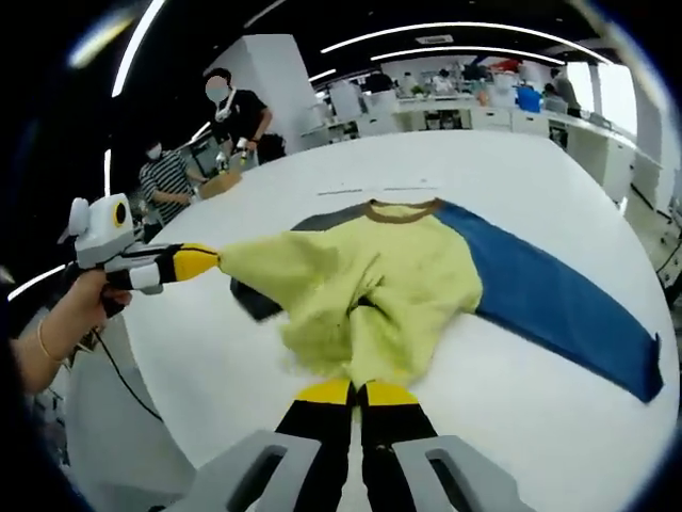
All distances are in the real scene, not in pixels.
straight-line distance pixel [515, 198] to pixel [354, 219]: 29.3 centimetres
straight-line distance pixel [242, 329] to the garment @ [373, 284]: 18.7 centimetres
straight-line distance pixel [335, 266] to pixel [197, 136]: 610.1 centimetres
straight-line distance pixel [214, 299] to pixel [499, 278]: 42.5 centimetres
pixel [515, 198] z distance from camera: 30.2 centimetres
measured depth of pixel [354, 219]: 38.3 centimetres
